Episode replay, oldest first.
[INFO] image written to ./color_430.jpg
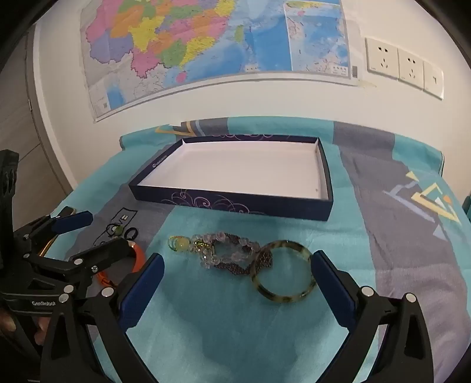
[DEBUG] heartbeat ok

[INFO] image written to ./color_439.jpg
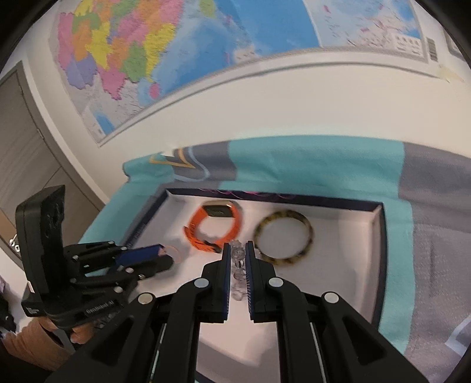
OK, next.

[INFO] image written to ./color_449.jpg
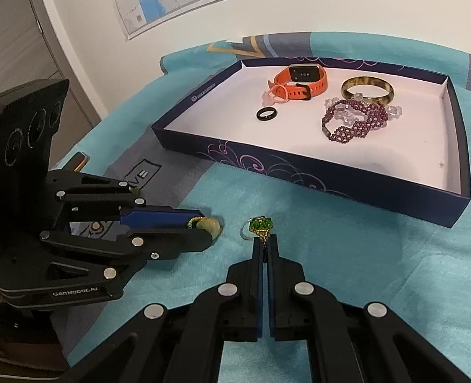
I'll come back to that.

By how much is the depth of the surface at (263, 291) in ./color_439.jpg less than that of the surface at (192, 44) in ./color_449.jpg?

414 mm

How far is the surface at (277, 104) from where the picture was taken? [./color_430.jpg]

369 mm

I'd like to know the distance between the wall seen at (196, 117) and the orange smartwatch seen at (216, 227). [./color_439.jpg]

189 mm

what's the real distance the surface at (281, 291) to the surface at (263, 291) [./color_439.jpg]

9 mm

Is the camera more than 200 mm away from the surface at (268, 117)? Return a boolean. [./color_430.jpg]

true

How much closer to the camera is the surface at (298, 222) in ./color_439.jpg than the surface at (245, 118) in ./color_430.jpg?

221 mm

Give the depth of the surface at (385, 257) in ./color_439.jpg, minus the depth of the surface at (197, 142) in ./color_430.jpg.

-285 mm

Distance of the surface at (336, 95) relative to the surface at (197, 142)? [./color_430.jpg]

335 mm

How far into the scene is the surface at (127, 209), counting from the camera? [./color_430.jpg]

260 mm

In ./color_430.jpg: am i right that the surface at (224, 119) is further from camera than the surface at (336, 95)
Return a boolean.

true

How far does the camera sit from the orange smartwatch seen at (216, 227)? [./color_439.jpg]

221 mm

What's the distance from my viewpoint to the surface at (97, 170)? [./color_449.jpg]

304 mm

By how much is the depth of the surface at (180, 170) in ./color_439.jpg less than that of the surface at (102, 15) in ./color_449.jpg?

206 mm

